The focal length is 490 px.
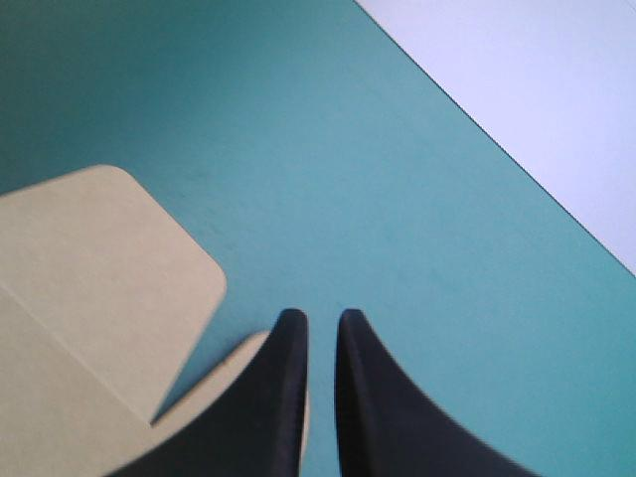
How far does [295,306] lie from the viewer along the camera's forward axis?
0.35 m

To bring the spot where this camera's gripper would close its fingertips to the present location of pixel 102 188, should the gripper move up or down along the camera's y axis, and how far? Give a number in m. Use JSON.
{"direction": "up", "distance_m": 0.050}

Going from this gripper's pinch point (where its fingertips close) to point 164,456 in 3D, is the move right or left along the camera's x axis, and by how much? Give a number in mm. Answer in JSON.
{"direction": "left", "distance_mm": 20}

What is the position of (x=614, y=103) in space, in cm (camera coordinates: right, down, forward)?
(30.3, -11.4, 50.5)

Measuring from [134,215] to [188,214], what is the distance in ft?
0.11

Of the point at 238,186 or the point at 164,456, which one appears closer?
the point at 164,456

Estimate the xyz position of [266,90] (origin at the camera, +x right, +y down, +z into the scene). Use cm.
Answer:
(-3.9, -9.7, 38.4)

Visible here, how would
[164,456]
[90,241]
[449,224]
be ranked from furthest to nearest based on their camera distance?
[449,224]
[90,241]
[164,456]

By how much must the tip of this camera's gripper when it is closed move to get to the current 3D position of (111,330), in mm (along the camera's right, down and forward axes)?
(-127, 38, 180)

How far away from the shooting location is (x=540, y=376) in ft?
1.36

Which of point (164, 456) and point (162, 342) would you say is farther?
point (162, 342)

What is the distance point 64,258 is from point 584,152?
458mm

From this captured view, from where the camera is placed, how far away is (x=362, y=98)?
1.358ft

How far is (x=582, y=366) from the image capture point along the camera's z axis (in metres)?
0.43

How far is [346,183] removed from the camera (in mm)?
391

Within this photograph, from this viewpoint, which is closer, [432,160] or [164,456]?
[164,456]

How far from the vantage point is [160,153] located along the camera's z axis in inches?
13.57

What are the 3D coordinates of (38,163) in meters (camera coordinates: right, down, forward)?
(-0.178, -0.033, 0.317)

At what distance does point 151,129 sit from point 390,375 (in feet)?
0.99

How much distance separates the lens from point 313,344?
1.162ft

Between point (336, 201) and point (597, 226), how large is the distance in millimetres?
264

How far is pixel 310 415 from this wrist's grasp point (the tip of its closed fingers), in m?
0.25

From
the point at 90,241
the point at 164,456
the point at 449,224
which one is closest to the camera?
the point at 164,456

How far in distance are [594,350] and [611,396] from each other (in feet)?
0.14

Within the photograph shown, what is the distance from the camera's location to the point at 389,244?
39.2 centimetres

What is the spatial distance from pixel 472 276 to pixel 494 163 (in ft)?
0.36

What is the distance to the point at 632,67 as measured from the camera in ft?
1.72
